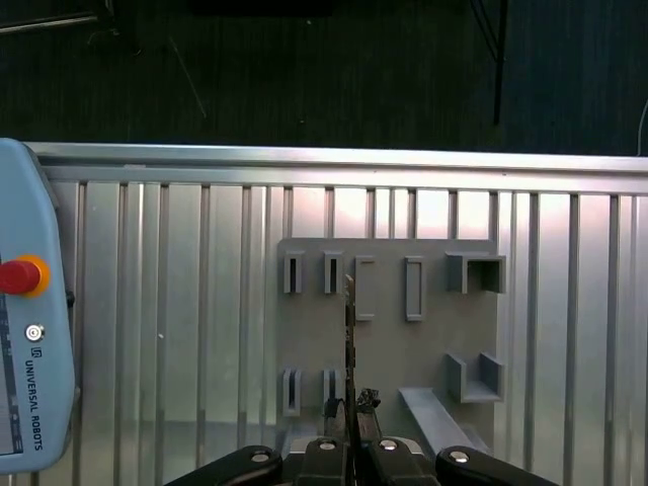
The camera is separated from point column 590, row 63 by 1193 millimetres.
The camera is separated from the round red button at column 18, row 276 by 325 millimetres.
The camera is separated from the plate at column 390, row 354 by 377 millimetres.
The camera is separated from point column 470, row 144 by 1166 millimetres.
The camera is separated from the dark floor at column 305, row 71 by 1158 millimetres.
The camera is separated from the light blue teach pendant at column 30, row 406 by 345 millimetres.
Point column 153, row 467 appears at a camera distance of 383 millimetres.
